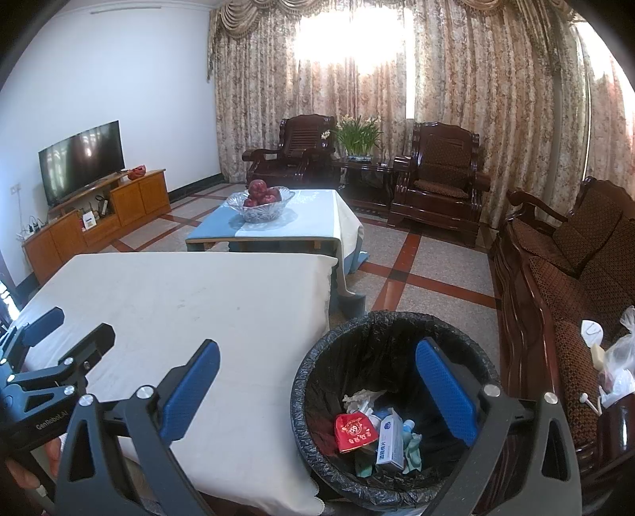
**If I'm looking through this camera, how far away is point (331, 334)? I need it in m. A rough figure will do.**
0.4

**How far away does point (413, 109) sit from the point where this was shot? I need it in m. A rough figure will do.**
2.1

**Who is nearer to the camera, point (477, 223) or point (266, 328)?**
point (266, 328)

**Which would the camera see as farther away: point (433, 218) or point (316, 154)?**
point (316, 154)

